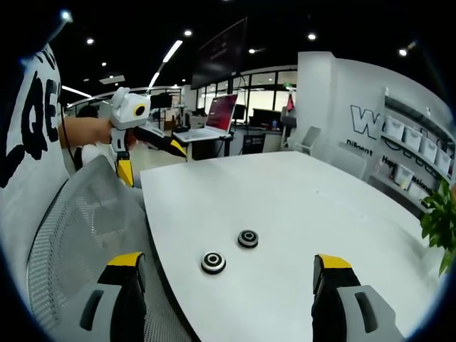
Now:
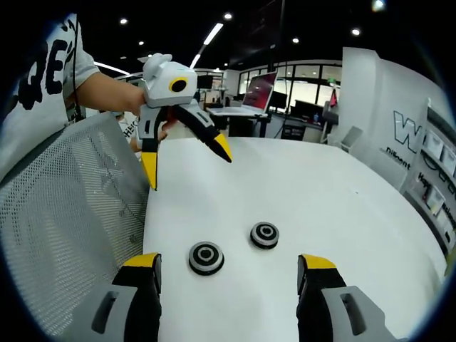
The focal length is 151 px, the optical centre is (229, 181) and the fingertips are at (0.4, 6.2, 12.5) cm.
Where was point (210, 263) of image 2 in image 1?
[217, 264]
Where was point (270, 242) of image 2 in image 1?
[253, 243]
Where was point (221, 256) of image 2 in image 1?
[223, 259]
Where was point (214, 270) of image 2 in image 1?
[220, 269]
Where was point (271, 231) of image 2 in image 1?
[252, 235]
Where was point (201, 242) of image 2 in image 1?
[208, 251]
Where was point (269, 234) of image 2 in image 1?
[251, 237]
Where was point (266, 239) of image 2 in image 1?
[250, 241]
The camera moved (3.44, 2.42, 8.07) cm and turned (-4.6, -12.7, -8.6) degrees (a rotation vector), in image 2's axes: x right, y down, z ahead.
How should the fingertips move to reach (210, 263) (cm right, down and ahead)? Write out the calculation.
Match in image 1: (217, 264)
Lens distortion: large, but it has little effect on this depth
Corrected for the turn = (217, 264) rotated by (4.6, 12.7, 8.6) degrees = (239, 249)
Disparity in x = 239 - 210 = 29 px
Pixels from centre = 239 - 229 = 10 px
Depth = (focal length × move right - pixels from centre × move ahead) / disparity = (151 × 3.44 - 10 × 8.07) / 29 = (519.44 - 80.7) / 29 = 438.74 / 29 = 15.1 cm
Right of the camera ≈ -2.2 cm
Down from the camera ≈ 9.1 cm
Offset = (right, down, depth) - fingertips = (-2.2, 9.1, 15.1) - (0.4, 6.2, 12.5) = (-2.6, 2.9, 2.6) cm
Between the fingers? no
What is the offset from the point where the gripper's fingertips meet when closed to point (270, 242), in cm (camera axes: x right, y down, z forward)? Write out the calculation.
Match in image 1: (253, 243)
Lens distortion: small
Corrected for the turn = (253, 243) rotated by (4.6, 12.7, 8.6) degrees = (279, 238)
Disparity in x = 279 - 270 = 9 px, too small to triangulate
Depth by eye ≈ 19.2 cm
Right of the camera ≈ 5.6 cm
Down from the camera ≈ 8.4 cm
Offset = (right, down, depth) - fingertips = (5.6, 8.4, 19.2) - (0.4, 6.2, 12.5) = (5.2, 2.2, 6.7) cm
Between the fingers? no
